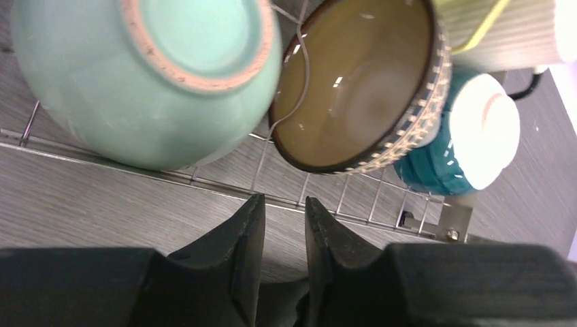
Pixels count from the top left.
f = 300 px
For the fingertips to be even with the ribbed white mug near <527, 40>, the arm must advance 0.118 metres.
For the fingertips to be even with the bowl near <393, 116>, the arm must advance 0.017 metres.
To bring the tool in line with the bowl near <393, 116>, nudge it right.
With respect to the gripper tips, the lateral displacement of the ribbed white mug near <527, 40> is 0.173 metres right.
